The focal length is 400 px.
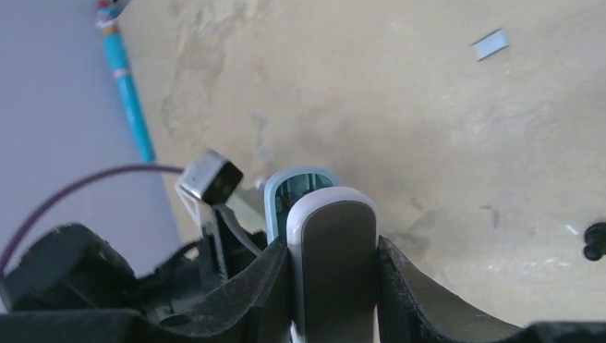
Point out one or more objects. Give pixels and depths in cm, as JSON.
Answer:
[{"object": "staples", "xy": [490, 43], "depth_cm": 27.1}, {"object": "stapler", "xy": [333, 218], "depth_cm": 11.7}]

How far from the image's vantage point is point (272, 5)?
17.11 inches

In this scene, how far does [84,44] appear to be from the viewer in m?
0.780

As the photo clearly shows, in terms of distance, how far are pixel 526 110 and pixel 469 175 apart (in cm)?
6.5

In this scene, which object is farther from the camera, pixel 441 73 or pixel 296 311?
pixel 441 73

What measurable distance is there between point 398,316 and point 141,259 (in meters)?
0.798

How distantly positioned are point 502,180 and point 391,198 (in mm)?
108

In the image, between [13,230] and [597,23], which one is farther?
[13,230]

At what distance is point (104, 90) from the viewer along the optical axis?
0.793 meters

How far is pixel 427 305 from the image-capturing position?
3.13 inches

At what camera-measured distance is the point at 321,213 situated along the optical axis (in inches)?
4.56

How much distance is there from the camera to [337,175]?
16.46 inches

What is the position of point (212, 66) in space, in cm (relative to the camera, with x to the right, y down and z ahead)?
(-11.7, -13.8, 54.9)

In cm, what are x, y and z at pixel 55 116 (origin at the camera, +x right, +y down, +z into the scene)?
(-42.8, -9.3, 74.0)

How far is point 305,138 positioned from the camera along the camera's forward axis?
443mm

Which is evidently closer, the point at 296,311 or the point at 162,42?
the point at 296,311

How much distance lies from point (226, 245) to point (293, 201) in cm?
16.4

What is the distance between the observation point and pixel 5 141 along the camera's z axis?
2.271ft
